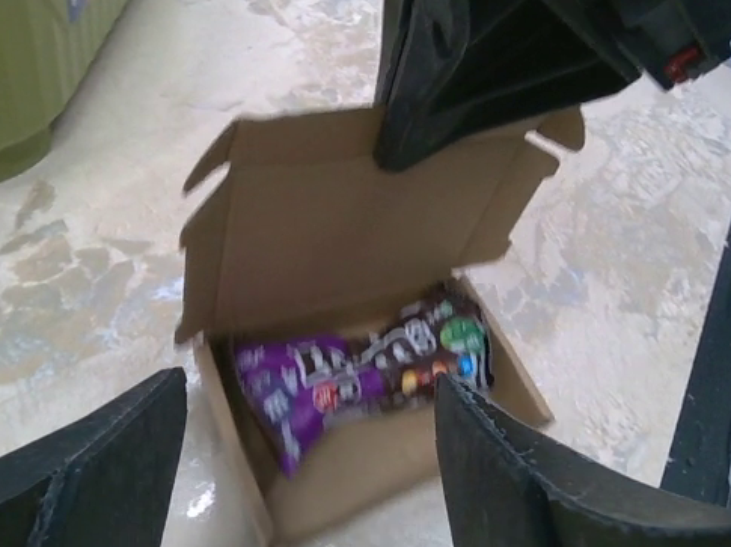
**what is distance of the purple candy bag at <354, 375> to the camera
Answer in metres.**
About 0.239 metres.

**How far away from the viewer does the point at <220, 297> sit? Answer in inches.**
About 8.3 inches from the camera.

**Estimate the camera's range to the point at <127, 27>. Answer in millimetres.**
About 392 millimetres from the camera.

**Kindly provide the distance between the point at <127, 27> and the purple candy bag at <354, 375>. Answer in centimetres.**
Just about 30.2 centimetres.

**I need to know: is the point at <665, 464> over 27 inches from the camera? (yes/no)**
No.

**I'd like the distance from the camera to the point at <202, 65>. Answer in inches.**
About 15.2 inches from the camera.

